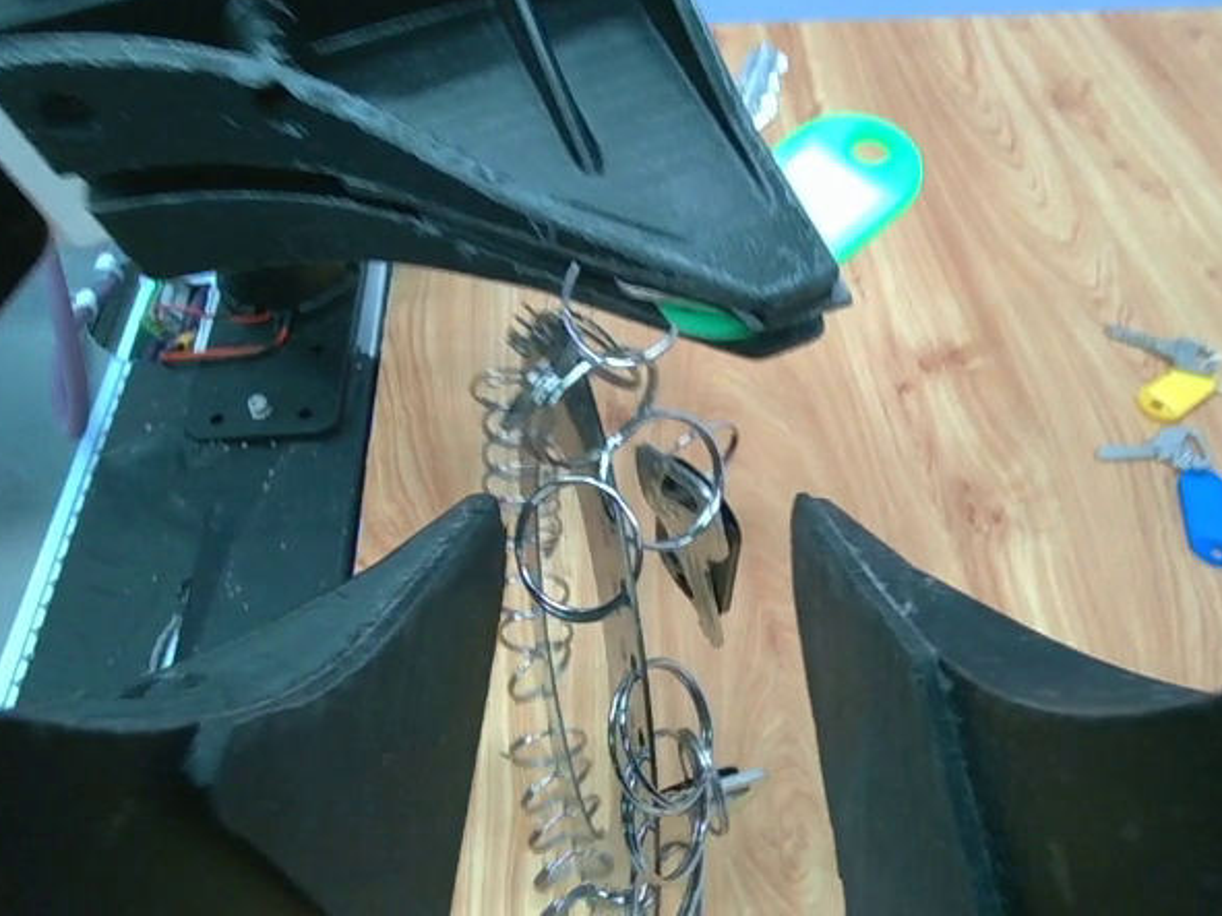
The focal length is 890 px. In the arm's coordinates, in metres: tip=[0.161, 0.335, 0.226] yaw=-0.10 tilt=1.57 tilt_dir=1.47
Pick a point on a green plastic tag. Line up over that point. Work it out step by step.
Green plastic tag: pixel (848, 156)
Where the gripper would land: (613, 845)
Error right in the picture ≈ 0.033 m
Error up in the picture ≈ 0.032 m
Picture right, in the arm's axes = (cos(yaw), sin(yaw)) = (cos(-0.10), sin(-0.10)) = (0.995, -0.100)
Picture up, in the arm's axes = (-sin(yaw), cos(yaw)) = (0.100, 0.995)
Move = error right × picture right + error up × picture up = 0.033 × (0.995, -0.100) + 0.032 × (0.100, 0.995) = (0.036, 0.029) m
New position = tip + move = (0.161, 0.335) + (0.036, 0.029) = (0.197, 0.364) m
Distance to move = √(0.036² + 0.029²) = 0.046 m
Lined up before moving (within 0.02 m)? 0.046 ≥ 0.02, so no
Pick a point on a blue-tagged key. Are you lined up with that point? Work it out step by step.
Blue-tagged key: pixel (1177, 445)
Where the gripper would land: (613, 845)
Error right in the picture ≈ 0.258 m
Error up in the picture ≈ 0.171 m
Picture right, in the arm's axes = (cos(yaw), sin(yaw)) = (cos(-0.10), sin(-0.10)) = (0.995, -0.100)
Picture up, in the arm's axes = (-sin(yaw), cos(yaw)) = (0.100, 0.995)
Move = error right × picture right + error up × picture up = 0.258 × (0.995, -0.100) + 0.171 × (0.100, 0.995) = (0.274, 0.144) m
New position = tip + move = (0.161, 0.335) + (0.274, 0.144) = (0.435, 0.479) m
Distance to move = √(0.274² + 0.144²) = 0.310 m
Lined up (within 0.02 m)? 0.310 ≥ 0.02, so no
